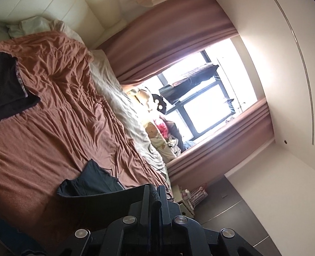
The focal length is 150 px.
What's farther from the viewpoint: point (173, 173) or point (54, 44)?
Answer: Point (173, 173).
Does point (40, 144) lie farther from the camera than the wrinkled rust-orange blanket at (52, 115)?
Answer: No.
Is it point (190, 93) or point (130, 112) that's closer to the camera?
Answer: Point (130, 112).
Can you estimate how far the wrinkled rust-orange blanket at (52, 115) is from point (40, 144) (m)?
Answer: ~0.18 meters.
Camera-to-point (163, 114) range (m)?
Answer: ~2.31 meters.
Could you estimate how far point (265, 175) is from the camera (m)?
Answer: ~1.80 meters.
